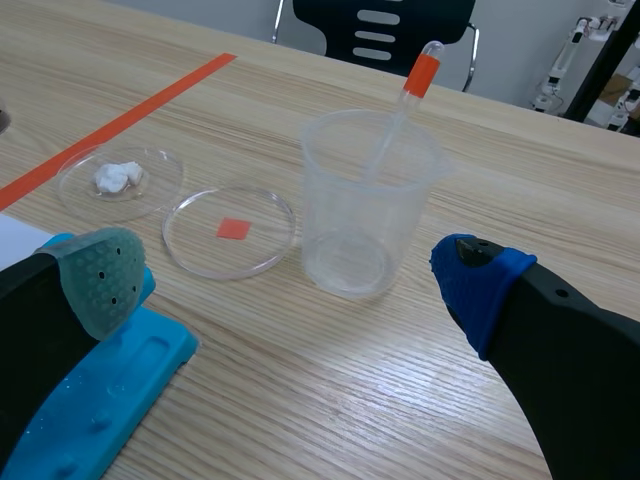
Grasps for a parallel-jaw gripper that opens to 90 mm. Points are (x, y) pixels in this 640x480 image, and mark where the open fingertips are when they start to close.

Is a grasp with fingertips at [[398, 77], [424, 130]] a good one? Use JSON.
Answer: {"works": true}

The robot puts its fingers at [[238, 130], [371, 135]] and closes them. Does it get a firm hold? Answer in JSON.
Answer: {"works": false, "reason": "finger_hits_object"}

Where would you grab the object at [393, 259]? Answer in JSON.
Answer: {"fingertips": [[290, 140], [450, 171]]}

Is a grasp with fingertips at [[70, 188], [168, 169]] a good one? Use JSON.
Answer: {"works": true}

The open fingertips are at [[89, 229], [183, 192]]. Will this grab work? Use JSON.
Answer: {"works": false, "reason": "misses"}

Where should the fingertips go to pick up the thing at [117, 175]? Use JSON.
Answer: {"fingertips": [[109, 162], [126, 209]]}

